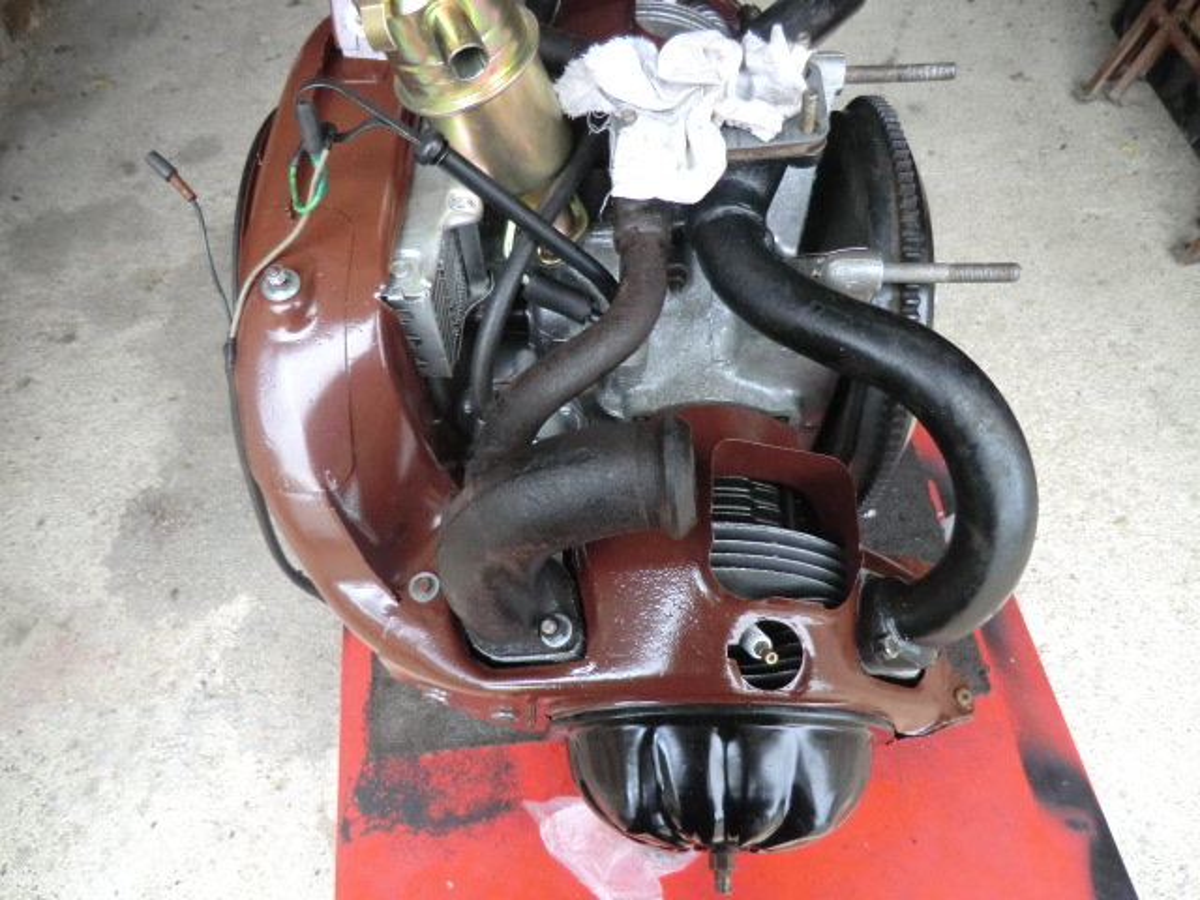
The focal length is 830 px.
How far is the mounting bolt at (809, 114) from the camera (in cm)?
41.7
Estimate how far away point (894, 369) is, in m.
0.369
